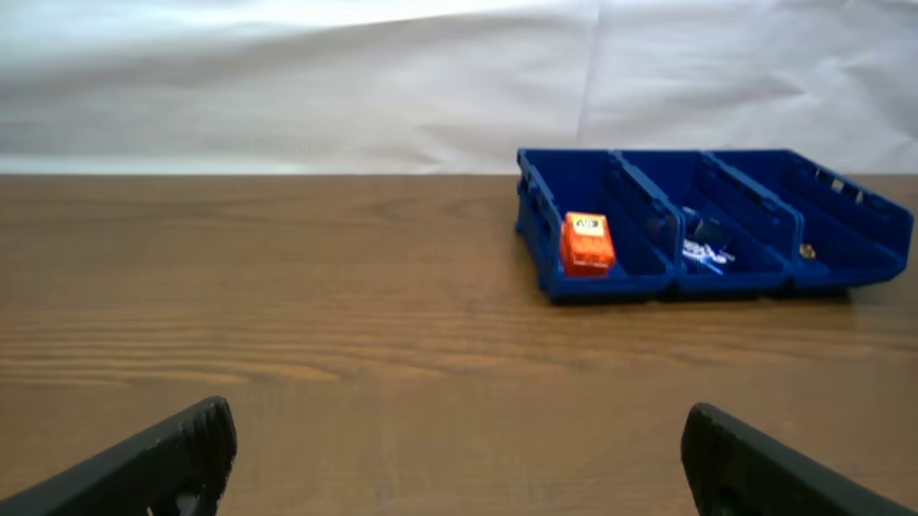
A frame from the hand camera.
| range to the orange candy from gripper tips | 12.1 in |
| lens-to-blue three-compartment tray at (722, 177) distance | 17.4 in |
| side offset from the fingertips to the blue three-compartment tray | right by 9.3 in |
